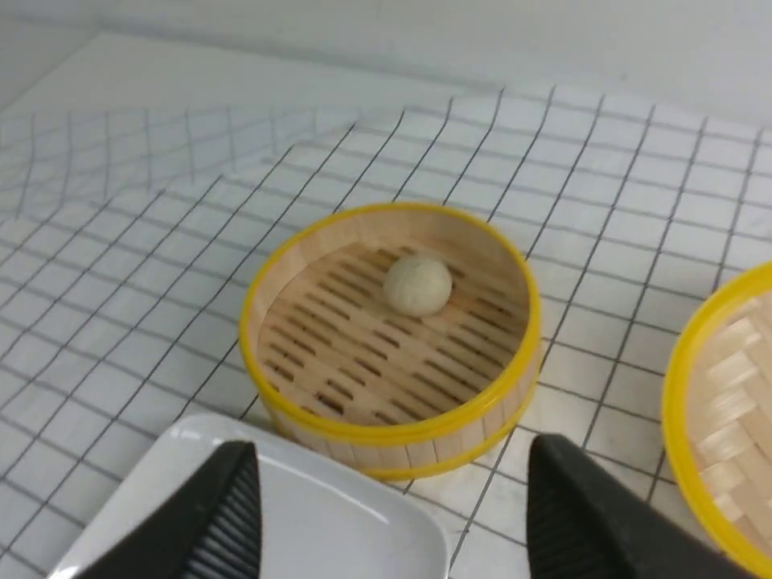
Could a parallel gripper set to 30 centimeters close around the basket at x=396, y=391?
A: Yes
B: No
A
